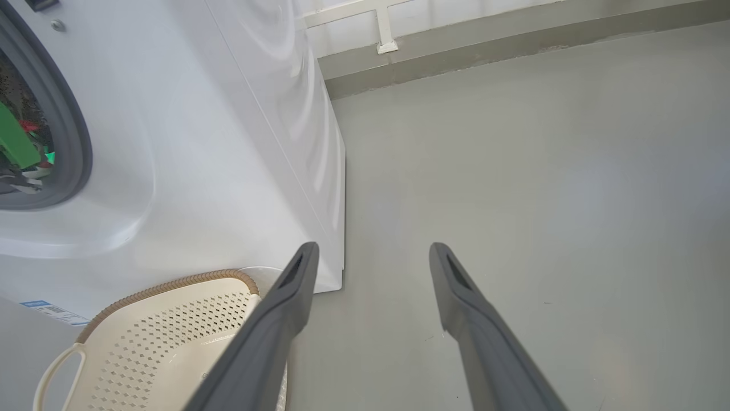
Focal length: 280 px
distance camera the basket near (171, 336)
Options: 23.7 cm | 48.5 cm | 202.8 cm | 99.2 cm
48.5 cm

farther from camera: the spot at pixel (426, 123) or the spot at pixel (98, 189)?
Options: the spot at pixel (98, 189) | the spot at pixel (426, 123)
the spot at pixel (426, 123)

For this image, is the spot at pixel (286, 321) less than 20 cm away from the camera?
Options: No | Yes
Yes

So is the spot at pixel (600, 89) further from the camera than 200 cm, would you say?
Options: Yes | No
No

which is deeper the spot at pixel (426, 179) or the spot at pixel (132, 88)
Options: the spot at pixel (426, 179) | the spot at pixel (132, 88)
the spot at pixel (426, 179)

Please report the distance between the lens and the spot at pixel (80, 396).
Options: 56.0 cm | 36.7 cm | 130.6 cm | 85.5 cm
36.7 cm

How far is the spot at pixel (132, 88) away from the basket near (171, 336)?
Options: 67.4 cm | 105.4 cm | 43.0 cm | 27.5 cm
43.0 cm

